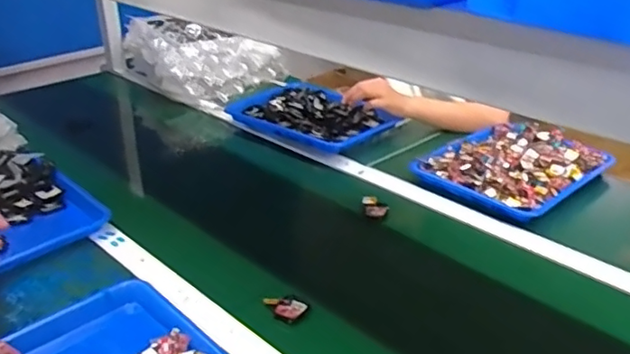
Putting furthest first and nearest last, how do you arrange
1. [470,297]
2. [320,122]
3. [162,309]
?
[470,297]
[320,122]
[162,309]

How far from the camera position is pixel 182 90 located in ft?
4.285

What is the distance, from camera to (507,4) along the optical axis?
33.7cm

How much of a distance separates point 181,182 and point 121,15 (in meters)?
0.425

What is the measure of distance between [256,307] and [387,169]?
447 mm

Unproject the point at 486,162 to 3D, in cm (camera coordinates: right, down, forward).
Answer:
(29.4, -2.5, 100.8)

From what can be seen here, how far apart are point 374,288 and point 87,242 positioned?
70.0cm

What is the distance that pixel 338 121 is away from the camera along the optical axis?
115.2 centimetres

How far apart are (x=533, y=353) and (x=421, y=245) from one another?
0.322 metres

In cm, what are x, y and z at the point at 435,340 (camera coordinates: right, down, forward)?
(27.2, 37.0, 133.0)

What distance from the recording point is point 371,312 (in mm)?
1366

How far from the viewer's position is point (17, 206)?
92.4cm

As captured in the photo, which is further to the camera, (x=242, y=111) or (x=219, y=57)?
(x=219, y=57)

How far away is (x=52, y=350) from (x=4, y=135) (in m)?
0.520

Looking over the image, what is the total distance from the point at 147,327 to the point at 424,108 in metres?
0.667

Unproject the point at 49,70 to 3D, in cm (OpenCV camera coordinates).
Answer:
(-91.6, -36.5, 202.9)

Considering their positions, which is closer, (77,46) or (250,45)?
(250,45)

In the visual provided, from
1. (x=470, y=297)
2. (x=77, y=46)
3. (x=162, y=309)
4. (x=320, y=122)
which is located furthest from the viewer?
(x=77, y=46)

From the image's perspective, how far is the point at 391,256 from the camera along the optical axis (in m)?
1.324

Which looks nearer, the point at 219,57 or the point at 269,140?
the point at 269,140

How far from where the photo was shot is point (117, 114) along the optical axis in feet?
4.989

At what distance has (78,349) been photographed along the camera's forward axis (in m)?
0.716

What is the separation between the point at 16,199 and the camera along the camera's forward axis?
929 millimetres
